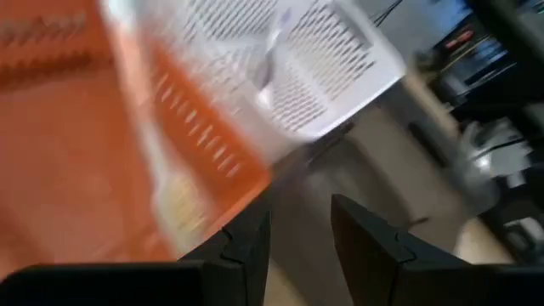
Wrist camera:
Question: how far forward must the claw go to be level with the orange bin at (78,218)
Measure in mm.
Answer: Roughly 29 mm

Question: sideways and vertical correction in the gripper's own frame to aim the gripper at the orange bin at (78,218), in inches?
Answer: Left by 4.5 in, down by 1.0 in

